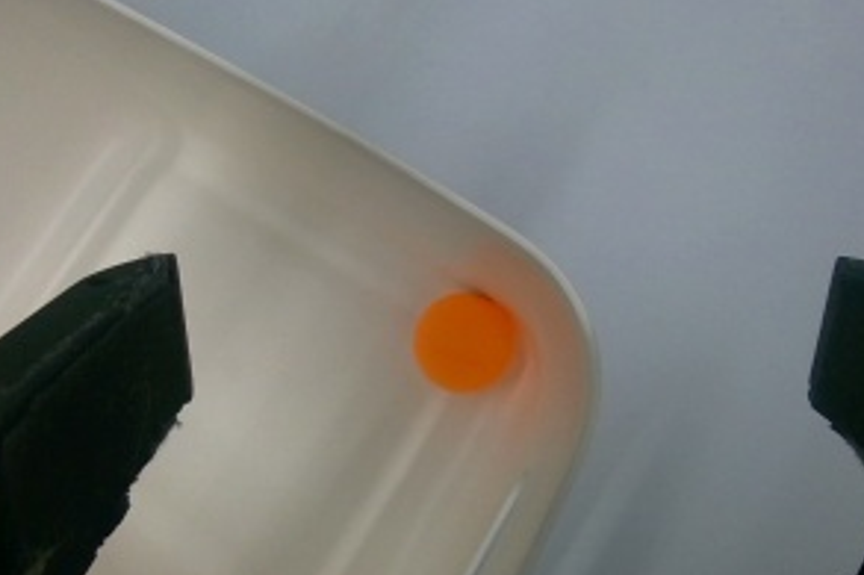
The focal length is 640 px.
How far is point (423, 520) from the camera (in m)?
0.275
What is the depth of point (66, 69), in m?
0.266
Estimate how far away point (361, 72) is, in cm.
32.2
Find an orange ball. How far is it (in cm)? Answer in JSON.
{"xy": [467, 325], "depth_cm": 27.4}
